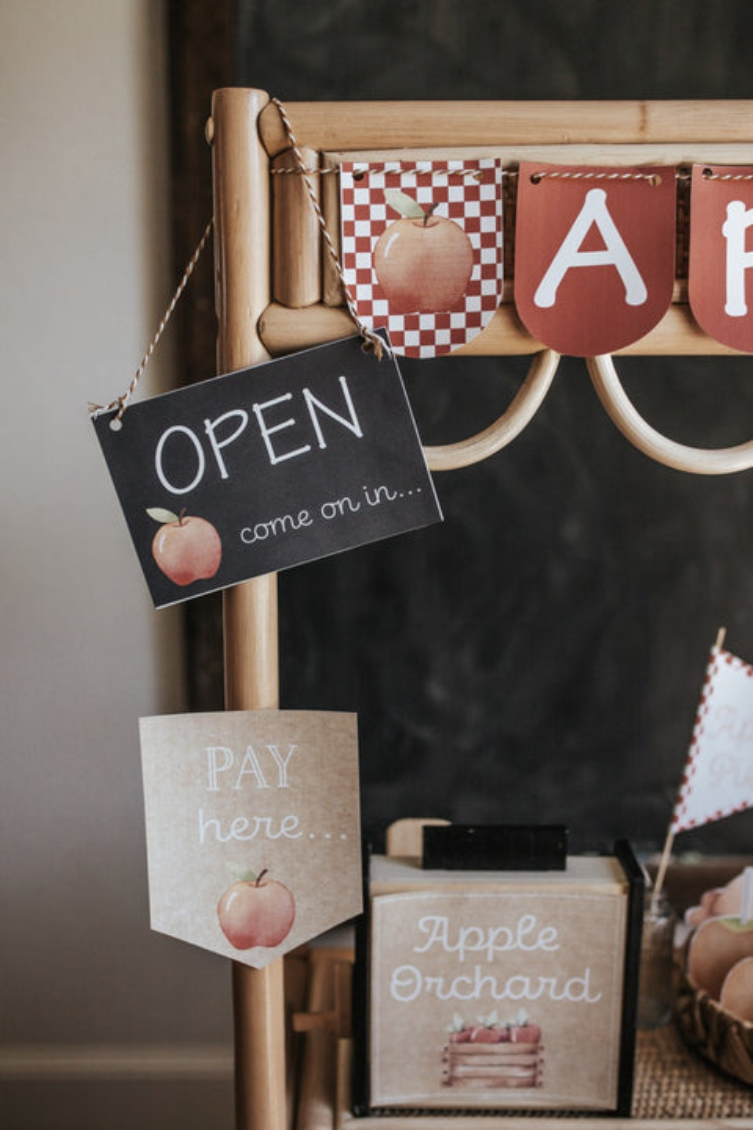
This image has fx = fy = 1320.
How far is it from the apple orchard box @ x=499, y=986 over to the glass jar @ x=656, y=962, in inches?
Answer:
8.8 inches
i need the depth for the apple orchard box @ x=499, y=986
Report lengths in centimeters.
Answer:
83.9 centimeters
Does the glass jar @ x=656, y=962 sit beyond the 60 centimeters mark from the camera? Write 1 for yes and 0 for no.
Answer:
1
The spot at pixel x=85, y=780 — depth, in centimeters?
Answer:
120.4 centimeters
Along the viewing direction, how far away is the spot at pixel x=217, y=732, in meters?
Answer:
0.775 meters
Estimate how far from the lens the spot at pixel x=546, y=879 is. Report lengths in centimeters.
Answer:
83.4 centimeters
